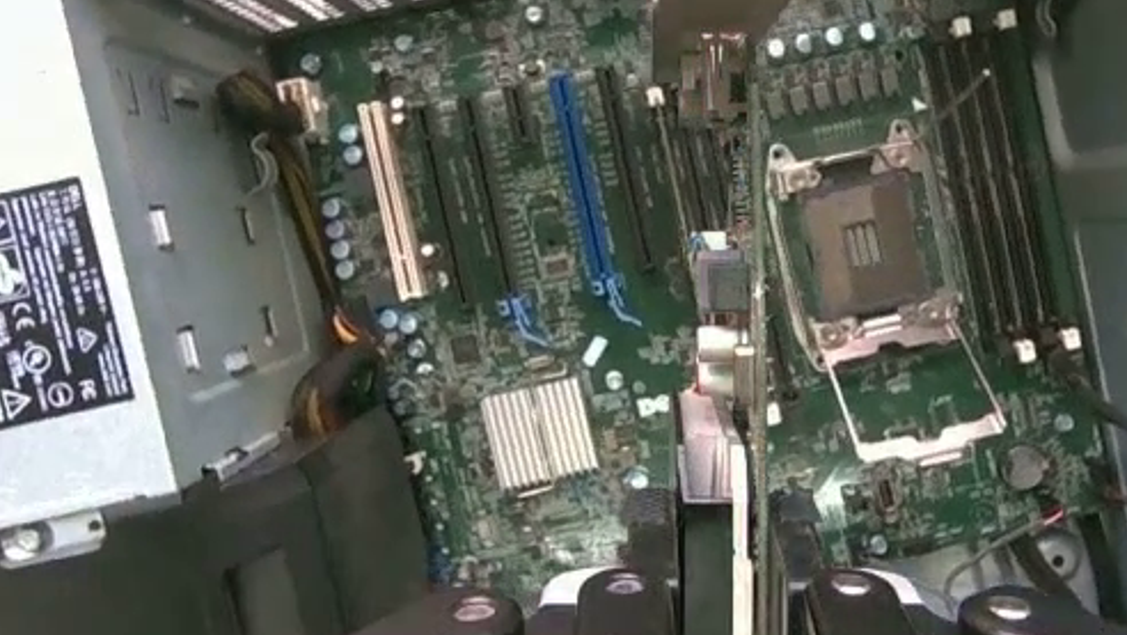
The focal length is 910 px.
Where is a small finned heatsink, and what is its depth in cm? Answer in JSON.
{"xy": [537, 432], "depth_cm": 39.2}
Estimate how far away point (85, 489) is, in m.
0.252
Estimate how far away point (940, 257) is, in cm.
40.4
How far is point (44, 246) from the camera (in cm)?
25.0
